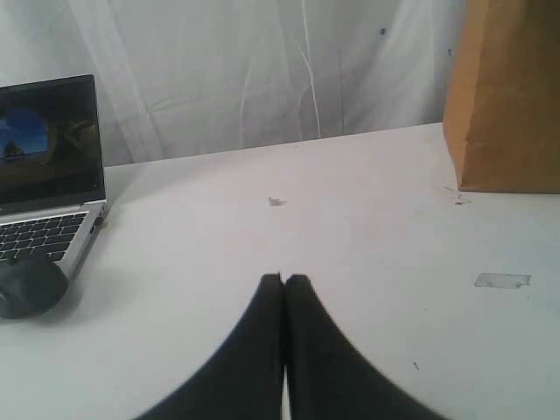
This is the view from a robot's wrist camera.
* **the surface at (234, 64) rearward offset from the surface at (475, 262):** 33.3 cm
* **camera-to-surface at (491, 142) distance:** 51.0 cm
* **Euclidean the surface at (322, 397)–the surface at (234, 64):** 76.4 cm
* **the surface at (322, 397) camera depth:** 6.4 cm
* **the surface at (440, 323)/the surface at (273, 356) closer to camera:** the surface at (273, 356)
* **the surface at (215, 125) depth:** 83.7 cm
